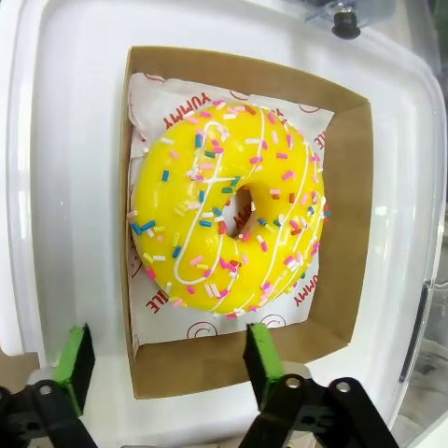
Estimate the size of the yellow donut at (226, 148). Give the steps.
Real size ≈ 8.6 cm
Opposite edges: (146, 271), (310, 148)
Apparent size = √((310 − 146)² + (271 − 148)²) = 205 px
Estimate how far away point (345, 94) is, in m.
0.154
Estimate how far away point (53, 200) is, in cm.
13.2
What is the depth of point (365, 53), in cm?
17.8
